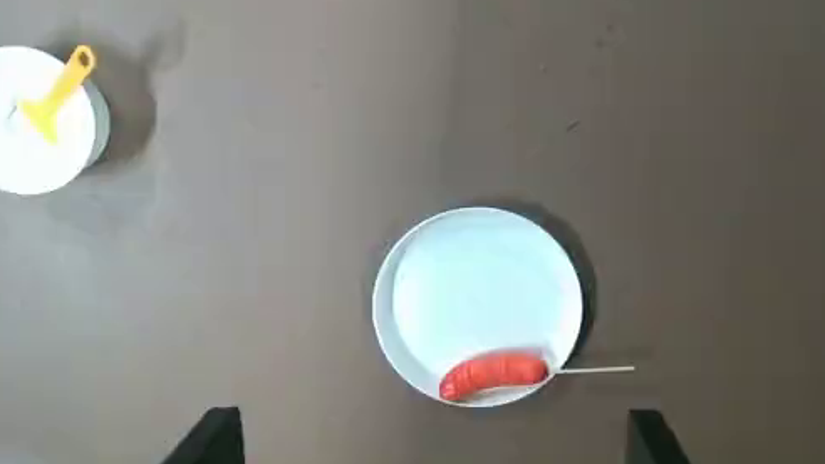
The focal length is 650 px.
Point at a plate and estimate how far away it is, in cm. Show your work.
Position in the image: (478, 282)
Edge pixels: (373, 307), (581, 307)
Size in the image = 581 - 373 = 208 px
Real size ≈ 18.3 cm
Distance = focal length * real size / size in the image = 650 * 18.3 / 208 = 57.2 cm
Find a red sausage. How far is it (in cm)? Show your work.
Position in the image: (503, 369)
Edge pixels: (439, 384), (544, 362)
Size in the image = sqrt((544 - 439)^2 + (384 - 362)^2) = 107 px
Real size ≈ 9.5 cm
Distance = focal length * real size / size in the image = 650 * 9.5 / 107 = 57.7 cm
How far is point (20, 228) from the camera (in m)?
0.58
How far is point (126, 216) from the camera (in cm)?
57.7
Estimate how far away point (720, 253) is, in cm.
57.9
